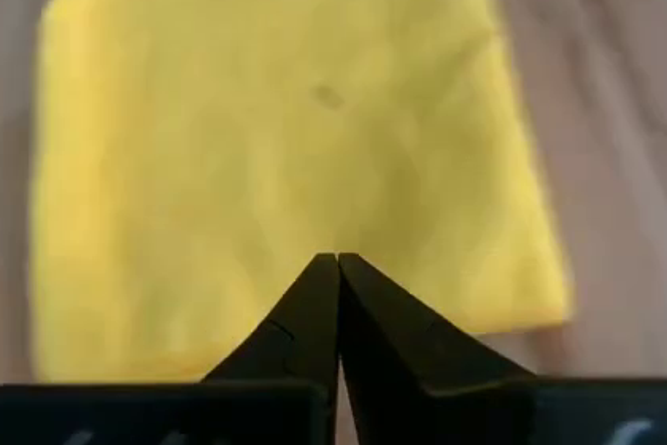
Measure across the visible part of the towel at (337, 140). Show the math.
Real span ~ 20.7 cm
Edges: (37, 140), (529, 140)
Span in the image = 529 - 37 = 492 px
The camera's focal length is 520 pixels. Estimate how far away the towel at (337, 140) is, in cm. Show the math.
Depth = focal length * real span / span in the image = 520 * 20.7 / 492 = 21.9 cm
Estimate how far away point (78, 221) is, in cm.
21.7
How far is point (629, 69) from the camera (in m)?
0.18
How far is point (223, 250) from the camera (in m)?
0.20
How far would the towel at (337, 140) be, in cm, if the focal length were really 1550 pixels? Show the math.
Depth = focal length * real span / span in the image = 1550 * 20.7 / 492 = 65.2 cm
